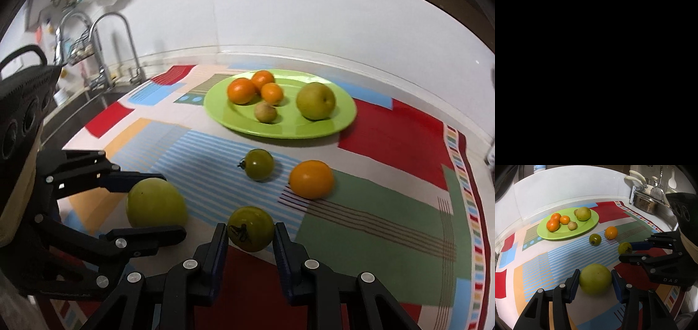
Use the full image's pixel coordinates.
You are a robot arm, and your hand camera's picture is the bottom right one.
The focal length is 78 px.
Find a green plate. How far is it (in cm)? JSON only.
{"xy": [566, 234], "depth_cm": 18.0}
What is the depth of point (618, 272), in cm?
13.9
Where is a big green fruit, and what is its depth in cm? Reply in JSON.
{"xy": [595, 279], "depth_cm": 8.7}
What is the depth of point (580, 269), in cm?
14.1
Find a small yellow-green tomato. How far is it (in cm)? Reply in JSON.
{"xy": [624, 248], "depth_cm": 12.9}
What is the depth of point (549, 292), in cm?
6.4
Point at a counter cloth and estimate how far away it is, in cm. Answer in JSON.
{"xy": [537, 256], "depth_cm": 15.4}
